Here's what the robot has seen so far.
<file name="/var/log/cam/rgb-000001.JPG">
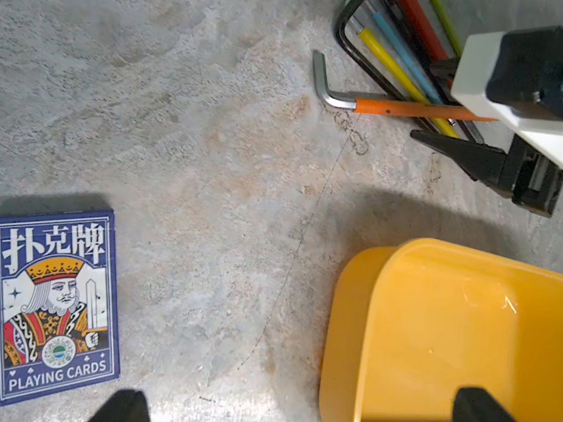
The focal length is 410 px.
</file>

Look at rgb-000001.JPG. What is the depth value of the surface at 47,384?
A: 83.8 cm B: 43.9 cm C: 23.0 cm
C
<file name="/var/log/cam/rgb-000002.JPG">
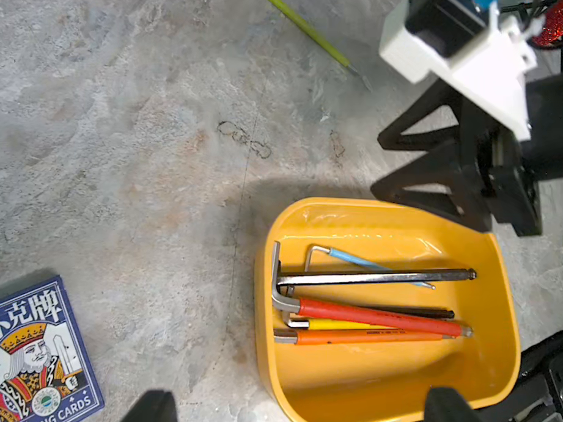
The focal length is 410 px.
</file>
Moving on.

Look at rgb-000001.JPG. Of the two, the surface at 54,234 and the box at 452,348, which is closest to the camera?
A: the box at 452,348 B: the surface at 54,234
B
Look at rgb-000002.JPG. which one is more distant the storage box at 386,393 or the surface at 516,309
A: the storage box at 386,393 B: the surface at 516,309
B
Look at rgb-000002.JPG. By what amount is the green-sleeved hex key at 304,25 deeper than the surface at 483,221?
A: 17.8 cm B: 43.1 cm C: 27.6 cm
A
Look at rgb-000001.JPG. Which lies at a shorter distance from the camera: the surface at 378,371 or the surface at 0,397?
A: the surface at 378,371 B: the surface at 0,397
B
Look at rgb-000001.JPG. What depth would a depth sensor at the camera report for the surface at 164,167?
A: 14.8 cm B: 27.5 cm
B
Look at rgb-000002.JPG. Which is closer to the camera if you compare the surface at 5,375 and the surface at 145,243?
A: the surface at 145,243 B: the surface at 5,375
B
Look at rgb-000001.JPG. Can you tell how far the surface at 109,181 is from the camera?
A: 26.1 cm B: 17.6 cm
A
